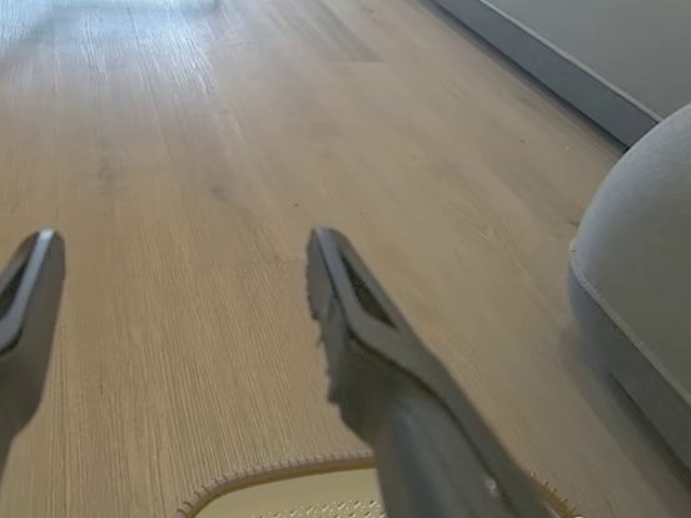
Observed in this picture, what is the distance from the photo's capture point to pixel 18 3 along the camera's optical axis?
123.8 cm

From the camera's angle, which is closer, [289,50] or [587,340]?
[587,340]

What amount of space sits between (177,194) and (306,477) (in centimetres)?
53.7

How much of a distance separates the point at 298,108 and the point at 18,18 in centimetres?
67.9

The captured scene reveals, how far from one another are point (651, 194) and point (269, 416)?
0.428m

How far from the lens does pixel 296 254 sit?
0.840 meters

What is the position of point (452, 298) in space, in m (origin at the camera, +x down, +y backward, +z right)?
(0.047, -0.846, 0.130)

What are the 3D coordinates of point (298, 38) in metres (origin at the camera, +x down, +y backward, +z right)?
(-0.502, -1.355, -0.103)

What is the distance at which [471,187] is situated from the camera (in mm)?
1045

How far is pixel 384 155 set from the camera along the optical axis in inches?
41.92

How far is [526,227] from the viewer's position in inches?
39.04

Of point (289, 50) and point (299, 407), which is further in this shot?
point (289, 50)

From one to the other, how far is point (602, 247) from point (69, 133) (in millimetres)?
770

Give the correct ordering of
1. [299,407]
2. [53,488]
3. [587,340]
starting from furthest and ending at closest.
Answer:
1. [587,340]
2. [299,407]
3. [53,488]

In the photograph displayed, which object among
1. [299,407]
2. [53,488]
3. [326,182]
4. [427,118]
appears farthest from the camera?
[427,118]

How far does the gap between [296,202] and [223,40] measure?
0.566 m

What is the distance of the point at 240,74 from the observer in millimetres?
1183

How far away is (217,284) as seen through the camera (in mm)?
767

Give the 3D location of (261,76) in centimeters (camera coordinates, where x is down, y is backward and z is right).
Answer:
(-36.4, -118.9, -16.6)

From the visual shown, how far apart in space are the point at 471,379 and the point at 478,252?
9.08 inches

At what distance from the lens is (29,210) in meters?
0.784

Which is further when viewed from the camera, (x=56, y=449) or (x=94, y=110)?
(x=94, y=110)

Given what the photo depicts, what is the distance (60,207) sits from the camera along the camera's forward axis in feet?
2.633
